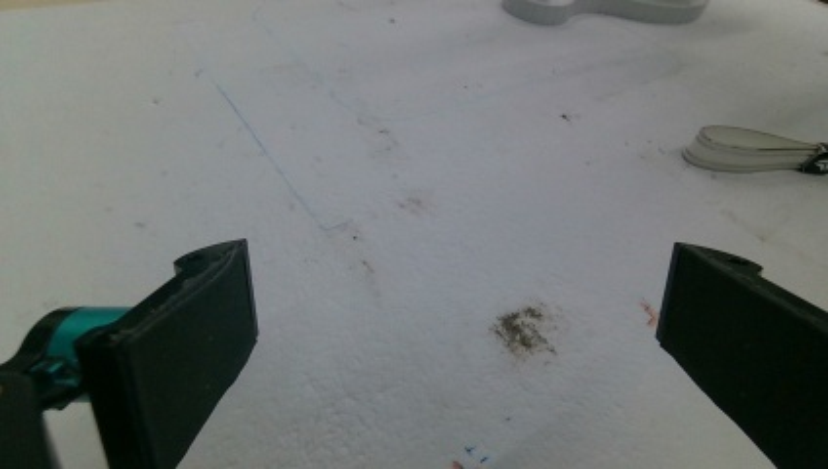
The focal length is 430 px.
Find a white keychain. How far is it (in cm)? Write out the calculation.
Position in the image: (729, 149)
Edges: (755, 171), (756, 132)
Size in pixels = √((756 − 755)² + (171 − 132)²) = 39 px
Actual size ≈ 2.3 cm
Depth = focal length × actual size / size in pixels = 430 × 2.3 / 39 = 25.4 cm
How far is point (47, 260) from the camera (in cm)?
15.4
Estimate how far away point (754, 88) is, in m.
0.320
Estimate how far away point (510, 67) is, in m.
0.295
